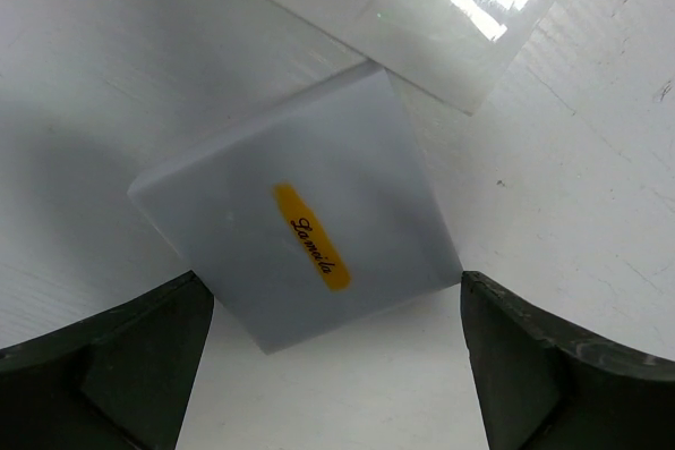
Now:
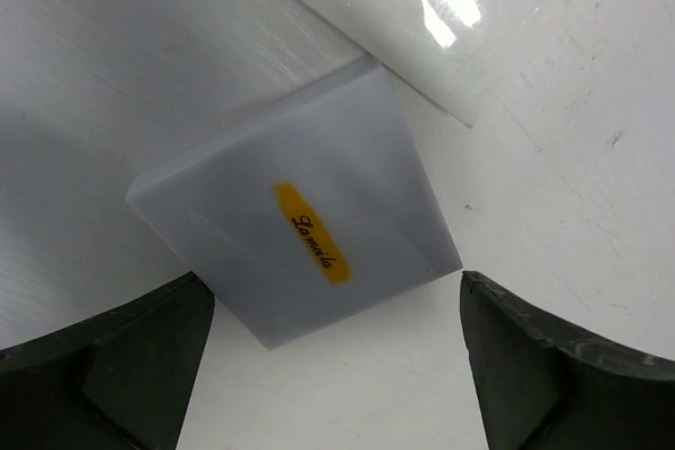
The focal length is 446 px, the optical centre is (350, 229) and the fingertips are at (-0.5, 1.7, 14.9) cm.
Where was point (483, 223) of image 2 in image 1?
[519, 200]
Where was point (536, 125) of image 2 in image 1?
[566, 85]
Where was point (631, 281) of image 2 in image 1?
out of view
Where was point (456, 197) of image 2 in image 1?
[487, 174]
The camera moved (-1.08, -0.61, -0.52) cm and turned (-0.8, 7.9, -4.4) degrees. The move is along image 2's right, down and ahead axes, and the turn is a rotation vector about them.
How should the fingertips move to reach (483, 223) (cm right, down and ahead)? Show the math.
Match in image 1: (519, 200)
Lens distortion: small
Without the rotation = (519, 200) rotated by (0.8, -7.9, 4.4) degrees = (454, 205)
Shift in x = 454 - 483 = -29 px
Pixels from centre = 454 - 350 = 104 px
Depth = (focal length * move right - pixels from centre * move ahead) / shift = (446 * (-1.08) - 104 * (-0.52)) / (-29) = (-481.68 - (-54.08)) / (-29) = -427.6 / (-29) = 14.7 cm
Right of the camera = (x - centre x) * depth / focal length = (483 - 350) * 14.7 / 446 = 4.4 cm
Down from the camera = (y - centre y) * depth / focal length = (223 - 229) * 14.7 / 446 = -0.2 cm
Offset = (right, down, depth) - fingertips = (4.4, -0.2, 14.7) - (-0.5, 1.7, 14.9) = (4.9, -1.9, -0.2) cm
Between the fingers? maybe
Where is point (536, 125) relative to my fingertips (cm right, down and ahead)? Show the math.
Match in image 1: (566, 85)
Lens distortion: small
Without the rotation = (566, 85) rotated by (0.8, -7.9, 4.4) degrees = (505, 100)
Shift in x = 505 - 536 = -31 px
Pixels from centre = 505 - 350 = 155 px
Depth = (focal length * move right - pixels from centre * move ahead) / shift = (446 * (-1.08) - 155 * (-0.52)) / (-31) = (-481.68 - (-80.6)) / (-31) = -401.08 / (-31) = 12.9 cm
Right of the camera = (x - centre x) * depth / focal length = (536 - 350) * 12.9 / 446 = 5.4 cm
Down from the camera = (y - centre y) * depth / focal length = (125 - 229) * 12.9 / 446 = -3.0 cm
Offset = (right, down, depth) - fingertips = (5.4, -3.0, 12.9) - (-0.5, 1.7, 14.9) = (5.9, -4.7, -2.0) cm
Between the fingers? no
